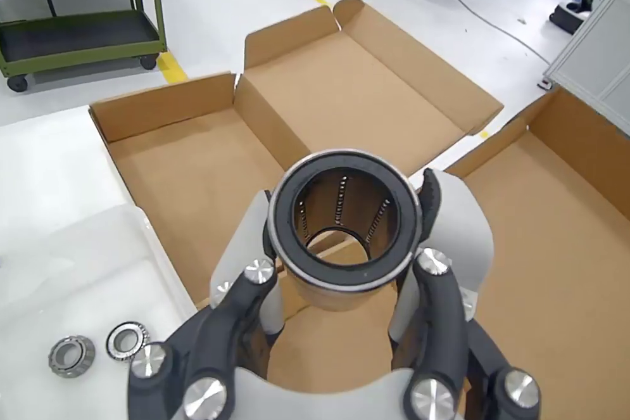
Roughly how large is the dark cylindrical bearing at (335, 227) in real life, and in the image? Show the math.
Real size ≈ 4.9 cm
Opposite edges: (283, 262), (407, 179)
Size in pixels = sqrt((407 - 283)^2 + (262 - 179)^2) = 149 px
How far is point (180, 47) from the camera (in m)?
1.513
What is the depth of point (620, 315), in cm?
26.6
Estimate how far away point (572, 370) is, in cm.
26.6
